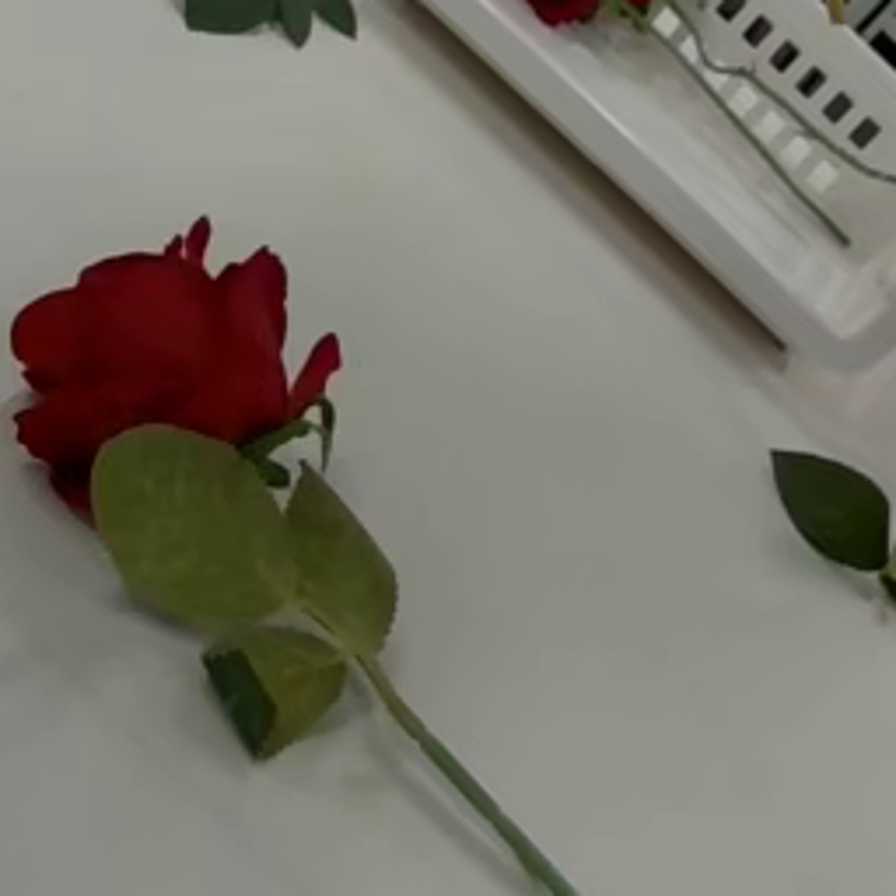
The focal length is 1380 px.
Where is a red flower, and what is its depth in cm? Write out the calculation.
Pixel: (155, 344)
Endpoints: (16, 418), (285, 307)
Size in the image = √((285 − 16)² + (418 − 307)²) = 291 px
Physical size ≈ 7.8 cm
Distance = focal length × physical size / size in the image = 1380 × 7.8 / 291 = 37.0 cm
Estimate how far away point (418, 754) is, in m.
0.385
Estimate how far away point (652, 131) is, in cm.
84.8
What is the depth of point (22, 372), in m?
0.363
